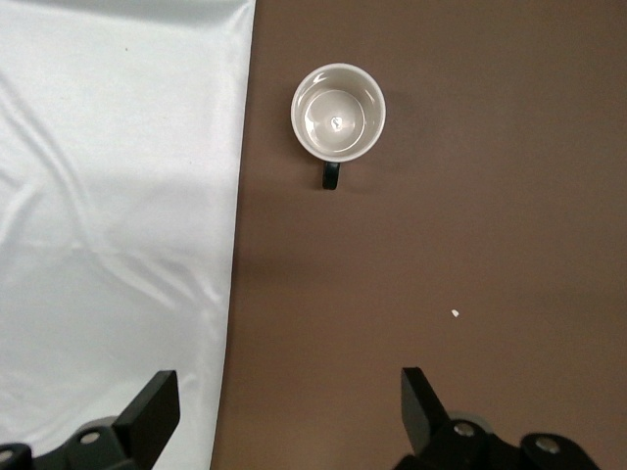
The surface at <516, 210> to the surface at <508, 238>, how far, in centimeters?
3.7 cm
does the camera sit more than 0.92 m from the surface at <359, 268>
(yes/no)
no
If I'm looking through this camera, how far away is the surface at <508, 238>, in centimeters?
The surface at <508, 238> sits about 48.5 cm away.
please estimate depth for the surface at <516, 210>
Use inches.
The camera is 18.8 in from the surface at <516, 210>.
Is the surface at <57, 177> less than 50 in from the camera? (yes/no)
yes
